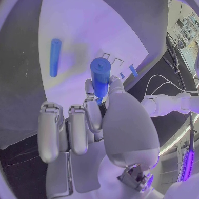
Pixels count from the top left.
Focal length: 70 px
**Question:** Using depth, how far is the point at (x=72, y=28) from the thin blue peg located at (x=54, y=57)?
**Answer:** The distance is about 0.041 m.

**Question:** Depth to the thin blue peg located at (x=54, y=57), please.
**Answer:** It's 0.078 m away.

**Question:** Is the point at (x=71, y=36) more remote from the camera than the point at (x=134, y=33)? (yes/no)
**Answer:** No.

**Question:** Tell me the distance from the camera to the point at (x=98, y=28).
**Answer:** Somewhere near 0.091 m.

